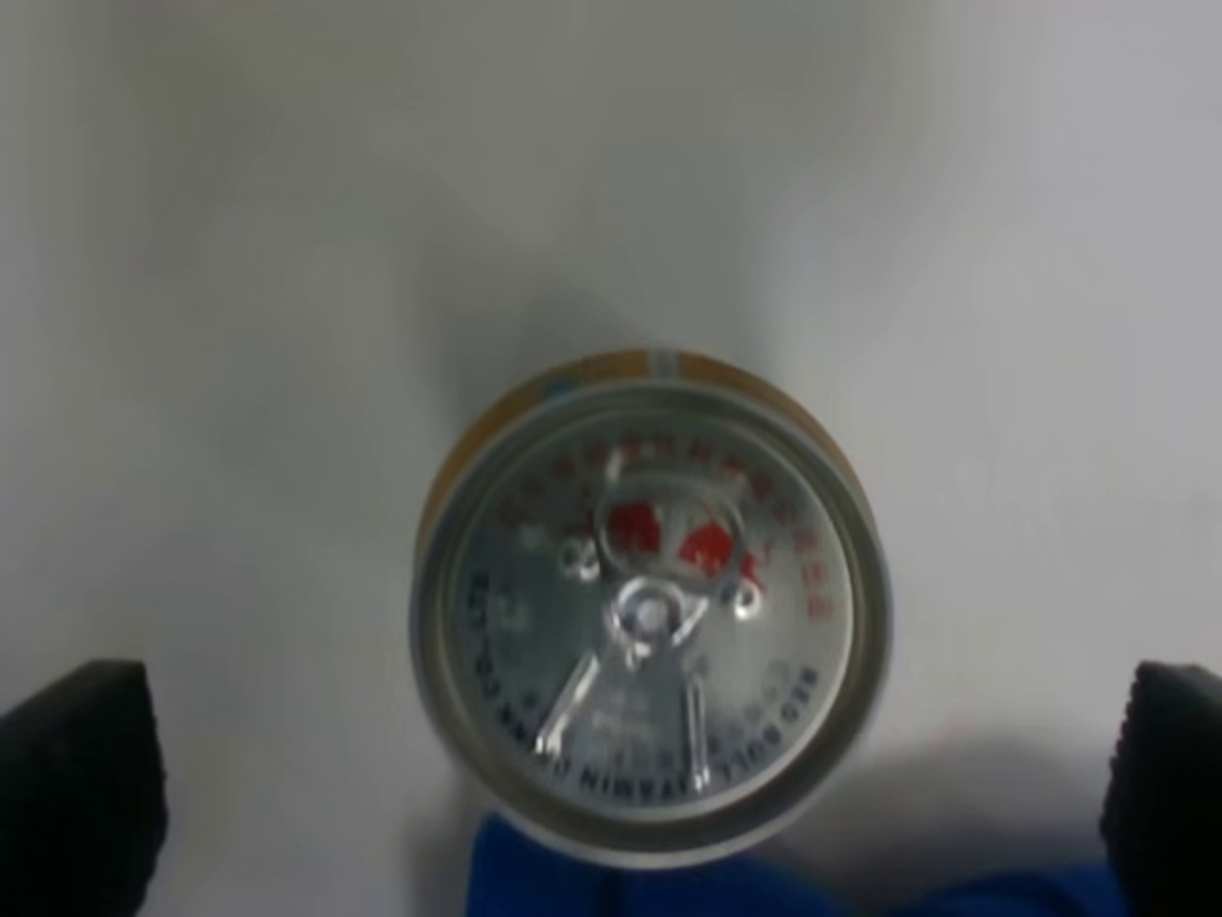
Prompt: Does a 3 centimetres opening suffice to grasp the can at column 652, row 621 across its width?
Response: no

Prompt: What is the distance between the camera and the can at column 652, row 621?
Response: That's 5.5 inches.

